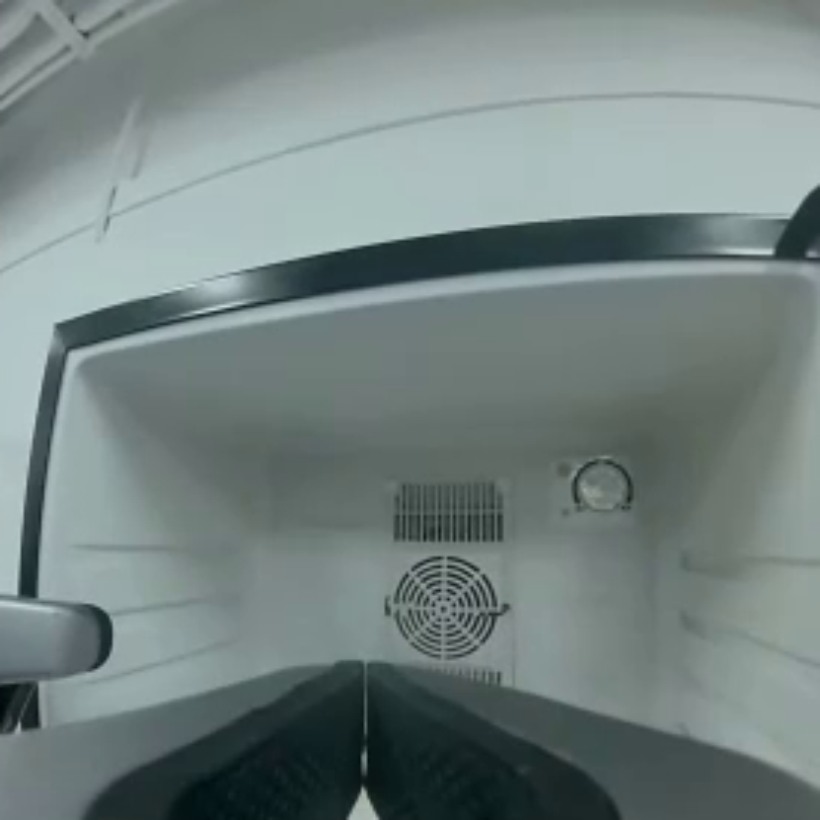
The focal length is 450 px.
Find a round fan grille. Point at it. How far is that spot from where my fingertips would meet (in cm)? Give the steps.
Where the fingertips would meet: at (342, 649), depth ≈ 10.7 cm
Round fan grille: at (445, 605), depth ≈ 32.8 cm
Forward = object depth - fingertip depth = 32.8 - 10.7 = 22.1 cm
Right of the fingertips ≈ 6.5 cm
Down from the fingertips ≈ 7.5 cm
Straight-line distance = √(forward² + right² + down²) = √(22.1² + 6.5² + 7.5²) = 24.2 cm
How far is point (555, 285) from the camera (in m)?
0.154
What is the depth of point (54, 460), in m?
0.220
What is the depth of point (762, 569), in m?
0.171
